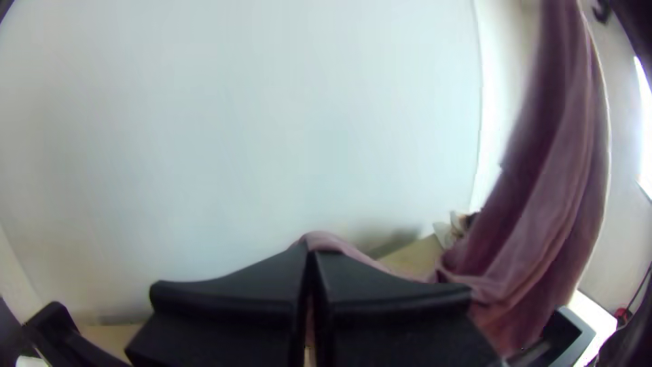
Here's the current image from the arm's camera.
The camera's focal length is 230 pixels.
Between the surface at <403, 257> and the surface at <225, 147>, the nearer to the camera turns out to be the surface at <225, 147>.
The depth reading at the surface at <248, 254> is fifty-seven centimetres.
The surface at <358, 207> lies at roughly sixty-six centimetres from the camera.
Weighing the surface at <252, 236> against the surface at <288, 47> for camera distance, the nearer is the surface at <288, 47>.
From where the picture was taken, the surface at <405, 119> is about sixty-two centimetres away.
